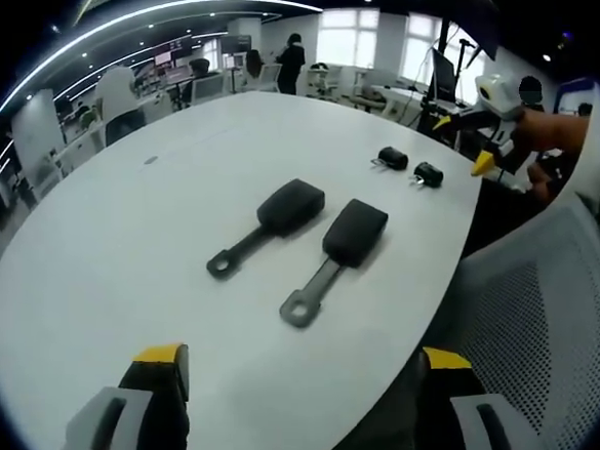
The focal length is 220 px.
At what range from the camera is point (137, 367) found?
58 millimetres

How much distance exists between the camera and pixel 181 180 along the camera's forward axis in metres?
0.311

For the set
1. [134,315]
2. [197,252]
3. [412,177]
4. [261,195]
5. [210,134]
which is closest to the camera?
[134,315]

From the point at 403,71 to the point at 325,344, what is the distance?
4.284 meters

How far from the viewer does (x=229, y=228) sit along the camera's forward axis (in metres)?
0.241

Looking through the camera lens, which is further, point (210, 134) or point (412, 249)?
point (210, 134)

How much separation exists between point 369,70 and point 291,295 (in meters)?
4.232

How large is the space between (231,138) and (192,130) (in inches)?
6.72

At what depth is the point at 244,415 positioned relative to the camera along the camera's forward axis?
0.351 feet

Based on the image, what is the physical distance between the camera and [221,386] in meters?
0.121

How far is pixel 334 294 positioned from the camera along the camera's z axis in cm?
18.8

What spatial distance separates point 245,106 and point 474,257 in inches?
30.55

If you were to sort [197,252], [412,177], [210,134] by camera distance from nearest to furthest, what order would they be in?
[197,252] < [412,177] < [210,134]

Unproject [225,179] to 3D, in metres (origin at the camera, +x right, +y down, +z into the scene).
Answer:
(-0.112, -0.070, 0.311)

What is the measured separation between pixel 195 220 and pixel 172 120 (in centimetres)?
62.8

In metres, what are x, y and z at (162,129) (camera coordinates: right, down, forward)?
(-0.439, -0.320, 0.552)

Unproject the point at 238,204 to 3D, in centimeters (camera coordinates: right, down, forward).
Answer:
(-7.9, -2.7, 27.2)

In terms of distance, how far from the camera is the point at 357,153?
0.400m

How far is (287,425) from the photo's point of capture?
0.104 metres

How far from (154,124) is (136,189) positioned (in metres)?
0.533

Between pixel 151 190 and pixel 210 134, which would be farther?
pixel 210 134

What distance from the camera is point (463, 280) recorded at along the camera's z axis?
199 mm

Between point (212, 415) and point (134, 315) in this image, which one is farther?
point (134, 315)
